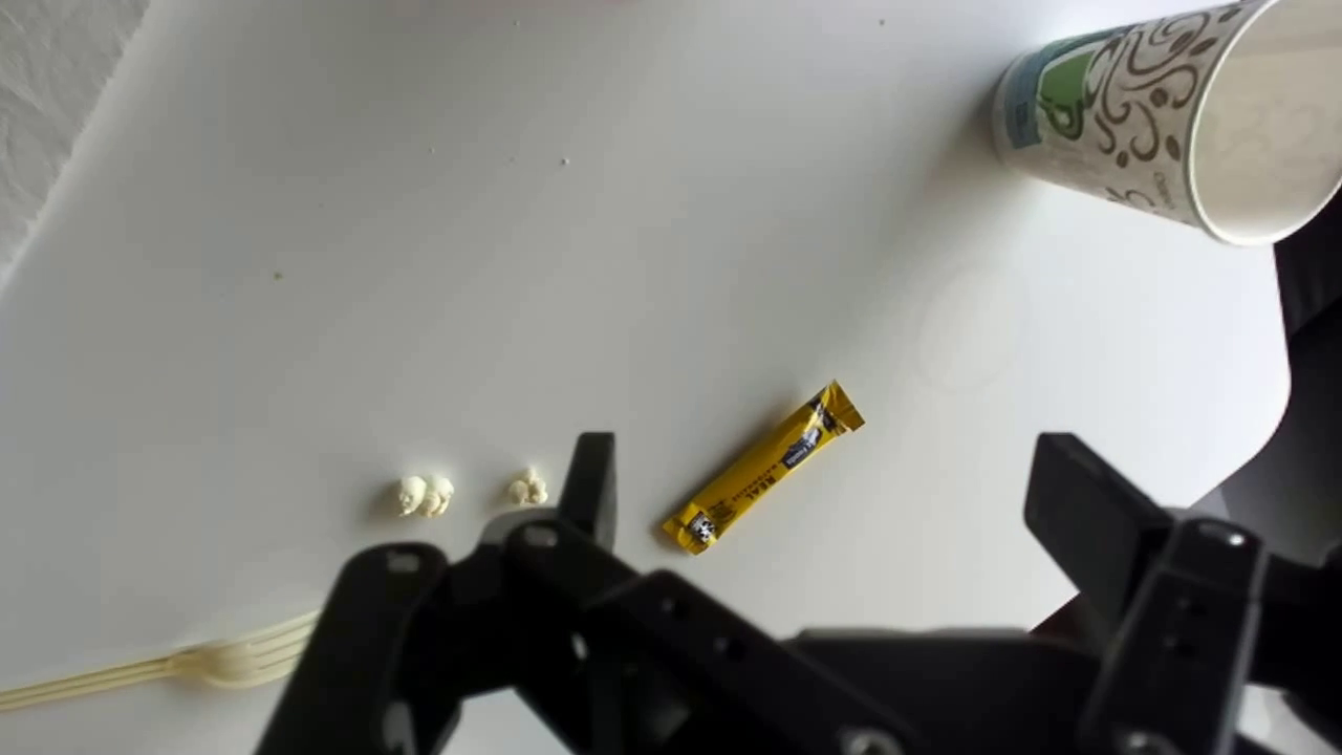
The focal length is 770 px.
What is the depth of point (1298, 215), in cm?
27.4
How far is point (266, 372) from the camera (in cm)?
28.9
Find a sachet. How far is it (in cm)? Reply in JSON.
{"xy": [763, 470], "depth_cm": 36.6}
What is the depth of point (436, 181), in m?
0.286
